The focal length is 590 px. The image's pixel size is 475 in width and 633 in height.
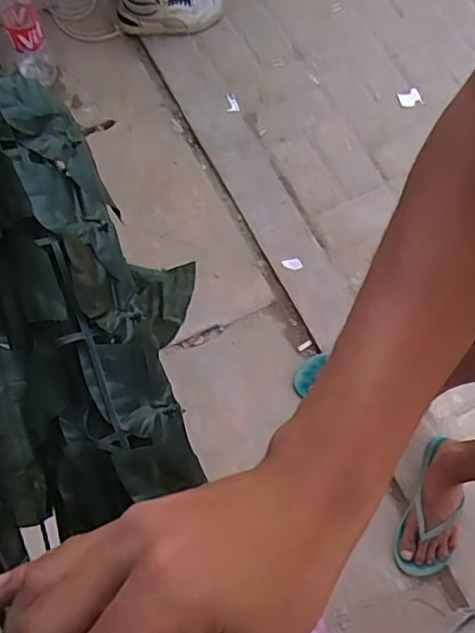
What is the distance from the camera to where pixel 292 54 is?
1.495 meters

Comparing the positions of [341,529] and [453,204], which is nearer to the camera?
[341,529]

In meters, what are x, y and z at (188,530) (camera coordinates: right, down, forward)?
(-0.017, 0.075, 0.206)

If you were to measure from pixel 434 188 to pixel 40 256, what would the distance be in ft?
0.703

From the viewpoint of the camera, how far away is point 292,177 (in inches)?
53.73

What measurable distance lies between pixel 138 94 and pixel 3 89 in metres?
1.188

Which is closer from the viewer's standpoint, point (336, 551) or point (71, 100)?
point (336, 551)

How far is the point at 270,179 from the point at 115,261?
1073 mm

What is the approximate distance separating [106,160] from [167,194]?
17.2 centimetres

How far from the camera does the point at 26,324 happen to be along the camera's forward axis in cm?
30.7

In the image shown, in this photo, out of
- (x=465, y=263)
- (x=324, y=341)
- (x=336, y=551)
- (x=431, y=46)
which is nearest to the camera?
(x=336, y=551)

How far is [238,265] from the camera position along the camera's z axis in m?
1.294

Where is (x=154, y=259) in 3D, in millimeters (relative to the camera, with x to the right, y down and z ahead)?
(-189, -129, 1330)

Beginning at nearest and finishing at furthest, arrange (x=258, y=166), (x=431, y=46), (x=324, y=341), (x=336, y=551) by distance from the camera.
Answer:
(x=336, y=551) < (x=324, y=341) < (x=258, y=166) < (x=431, y=46)

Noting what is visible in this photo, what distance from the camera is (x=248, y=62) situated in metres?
1.495

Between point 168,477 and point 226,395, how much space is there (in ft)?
2.939

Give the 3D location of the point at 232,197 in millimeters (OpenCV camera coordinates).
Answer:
(-11, -274, 1348)

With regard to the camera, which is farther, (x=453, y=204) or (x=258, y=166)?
(x=258, y=166)

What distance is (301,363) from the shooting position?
121.9 centimetres

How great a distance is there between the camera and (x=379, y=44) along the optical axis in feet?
5.064

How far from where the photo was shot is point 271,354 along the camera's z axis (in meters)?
1.225

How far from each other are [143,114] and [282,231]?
0.462m

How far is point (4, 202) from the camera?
318 mm
